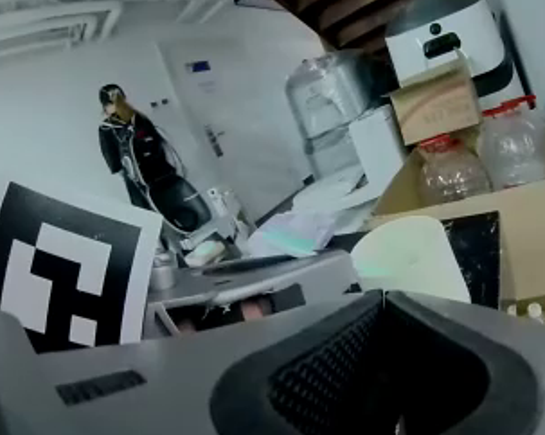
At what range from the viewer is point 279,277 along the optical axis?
0.480 feet

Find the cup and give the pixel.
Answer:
(410, 254)

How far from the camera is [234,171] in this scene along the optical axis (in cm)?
305.2

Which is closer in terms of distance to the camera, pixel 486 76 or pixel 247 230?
pixel 247 230

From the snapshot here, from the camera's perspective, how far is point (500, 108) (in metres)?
0.620

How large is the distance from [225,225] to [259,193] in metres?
2.627

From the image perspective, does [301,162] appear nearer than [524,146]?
No

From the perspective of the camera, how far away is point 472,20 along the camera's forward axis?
0.714m

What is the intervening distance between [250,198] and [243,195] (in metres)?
0.096

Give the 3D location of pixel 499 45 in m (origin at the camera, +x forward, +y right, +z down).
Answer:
(0.720, 0.926, -0.727)

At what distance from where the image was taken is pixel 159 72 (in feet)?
8.335

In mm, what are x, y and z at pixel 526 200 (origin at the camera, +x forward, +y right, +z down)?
(398, 510, -8)

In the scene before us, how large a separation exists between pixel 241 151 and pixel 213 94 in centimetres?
69.7

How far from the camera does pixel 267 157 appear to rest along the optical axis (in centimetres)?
330.9

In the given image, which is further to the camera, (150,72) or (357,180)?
(150,72)

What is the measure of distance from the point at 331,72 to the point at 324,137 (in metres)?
0.406

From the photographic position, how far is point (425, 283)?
0.617 feet

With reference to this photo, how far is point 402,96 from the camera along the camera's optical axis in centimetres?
90.3
